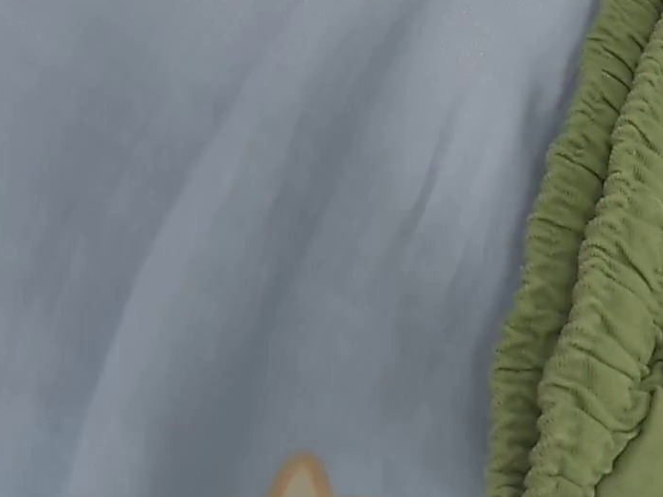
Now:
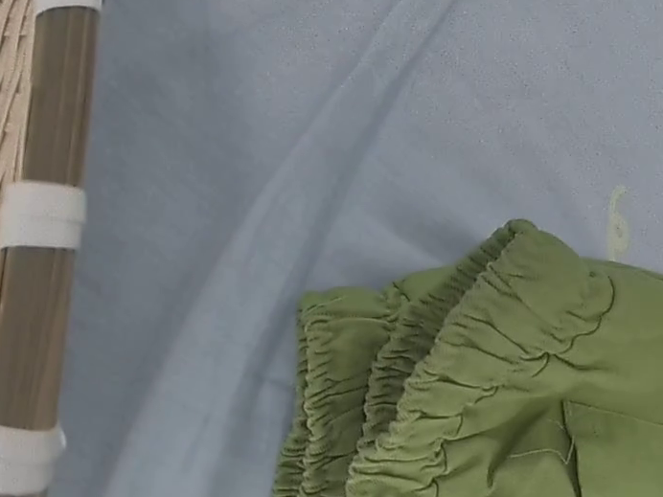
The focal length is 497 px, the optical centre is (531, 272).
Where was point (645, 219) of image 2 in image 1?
out of view
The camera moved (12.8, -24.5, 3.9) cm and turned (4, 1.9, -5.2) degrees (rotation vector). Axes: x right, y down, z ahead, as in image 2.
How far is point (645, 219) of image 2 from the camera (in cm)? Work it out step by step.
Same point in image 1: out of view, so can't triangulate
Estimated depth ≈ 27.3 cm
